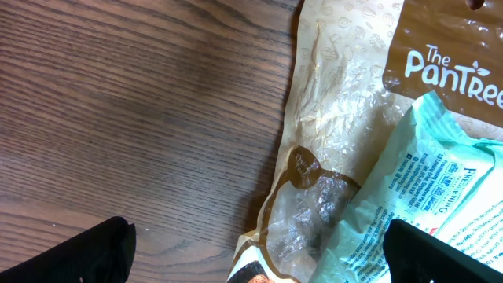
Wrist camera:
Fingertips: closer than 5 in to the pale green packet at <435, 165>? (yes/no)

yes

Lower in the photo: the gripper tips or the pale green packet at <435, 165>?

the gripper tips

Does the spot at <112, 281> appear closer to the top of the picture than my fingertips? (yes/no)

no

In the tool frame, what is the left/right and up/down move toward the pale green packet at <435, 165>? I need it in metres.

0.067 to the right / 0.024 up

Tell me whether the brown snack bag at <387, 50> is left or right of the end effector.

right

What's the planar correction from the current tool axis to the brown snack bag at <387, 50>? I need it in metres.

0.062 to the right / 0.059 up

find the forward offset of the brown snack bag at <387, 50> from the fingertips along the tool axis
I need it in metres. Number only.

0.051

